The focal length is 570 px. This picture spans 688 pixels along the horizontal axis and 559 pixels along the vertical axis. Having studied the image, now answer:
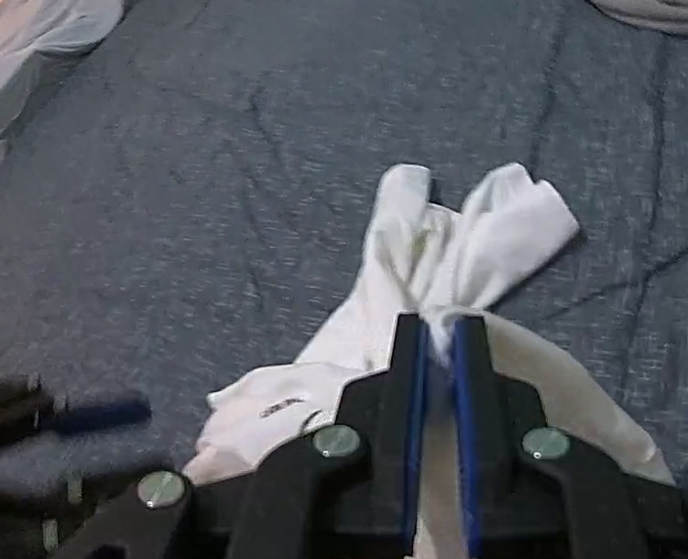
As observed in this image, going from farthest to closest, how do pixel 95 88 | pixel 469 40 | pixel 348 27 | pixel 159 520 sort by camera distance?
pixel 95 88, pixel 348 27, pixel 469 40, pixel 159 520

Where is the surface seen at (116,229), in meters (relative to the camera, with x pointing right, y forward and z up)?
(-0.277, 0.646, 0.051)

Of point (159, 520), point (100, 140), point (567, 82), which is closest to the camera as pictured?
point (159, 520)

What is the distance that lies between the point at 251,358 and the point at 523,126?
308mm

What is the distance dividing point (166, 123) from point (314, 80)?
233 mm

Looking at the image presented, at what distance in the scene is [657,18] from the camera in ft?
1.493

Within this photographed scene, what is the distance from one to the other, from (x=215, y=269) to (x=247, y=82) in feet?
0.974

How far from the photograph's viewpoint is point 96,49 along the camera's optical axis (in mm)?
1060

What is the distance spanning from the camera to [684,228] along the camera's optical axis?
35.3cm

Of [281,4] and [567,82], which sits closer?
[567,82]

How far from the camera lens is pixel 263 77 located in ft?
2.280

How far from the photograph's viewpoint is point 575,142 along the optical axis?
434 mm

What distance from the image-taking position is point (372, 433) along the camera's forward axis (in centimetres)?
8.7

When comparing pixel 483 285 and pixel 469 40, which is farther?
pixel 469 40

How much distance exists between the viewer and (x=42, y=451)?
50.2 centimetres

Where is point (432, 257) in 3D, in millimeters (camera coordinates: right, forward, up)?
(65, 411, 15)

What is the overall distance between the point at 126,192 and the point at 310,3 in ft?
1.255

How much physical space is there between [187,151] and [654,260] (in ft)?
1.775

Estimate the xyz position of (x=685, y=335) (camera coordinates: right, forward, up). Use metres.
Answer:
(0.219, 0.320, -0.044)

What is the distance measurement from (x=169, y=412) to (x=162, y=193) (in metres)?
0.283

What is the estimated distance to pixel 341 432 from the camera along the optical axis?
0.275 ft

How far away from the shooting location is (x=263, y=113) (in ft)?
2.122

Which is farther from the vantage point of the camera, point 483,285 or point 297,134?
point 297,134
